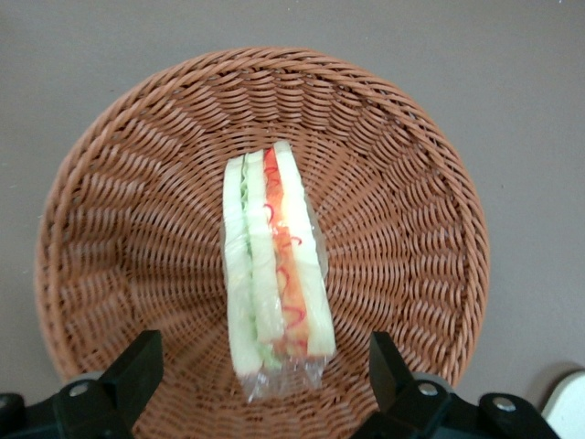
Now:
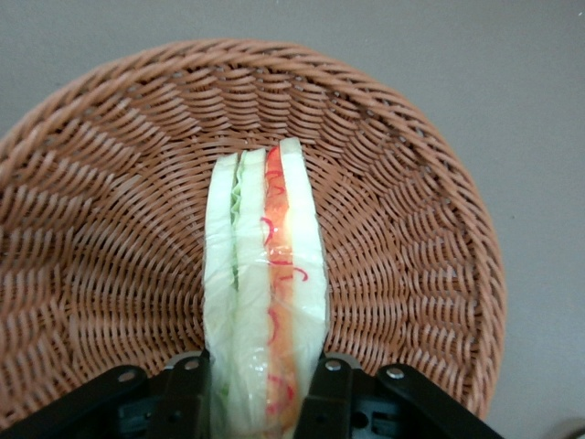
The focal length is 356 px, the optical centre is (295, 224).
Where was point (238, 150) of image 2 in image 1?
[260, 139]
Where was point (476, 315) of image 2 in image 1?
[465, 266]
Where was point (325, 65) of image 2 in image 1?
[331, 64]
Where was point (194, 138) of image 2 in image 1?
[224, 129]
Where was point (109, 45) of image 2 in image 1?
[150, 55]
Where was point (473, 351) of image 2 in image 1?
[462, 297]
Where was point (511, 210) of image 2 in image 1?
[500, 181]
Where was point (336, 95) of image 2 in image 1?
[341, 88]
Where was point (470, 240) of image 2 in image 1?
[457, 204]
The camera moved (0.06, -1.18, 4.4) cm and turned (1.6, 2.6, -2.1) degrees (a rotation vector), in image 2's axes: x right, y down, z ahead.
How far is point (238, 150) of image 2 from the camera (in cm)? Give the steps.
In image 1: (260, 139)
Lens distortion: small
With the camera's turn undone = (260, 139) rotated by (-1.6, -2.6, 2.1) degrees = (247, 148)
Disparity in x = 247 − 238 = 9 px, too small to triangulate
Depth ≈ 22.1 cm
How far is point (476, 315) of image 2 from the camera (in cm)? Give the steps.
In image 1: (465, 266)
Lens distortion: small
With the camera's turn undone = (465, 266) rotated by (-1.6, -2.6, 2.1) degrees = (444, 281)
Disparity in y = 281 − 315 = -34 px
Pixels from centre = 281 − 224 = 57 px
Depth = (focal length × move down − pixels from centre × move ahead) ÷ disparity = (356 × (-1.18) − 57 × 4.4) ÷ (-34) = (-420.08 − 250.8) ÷ (-34) = -670.88 ÷ (-34) = 19.7 cm
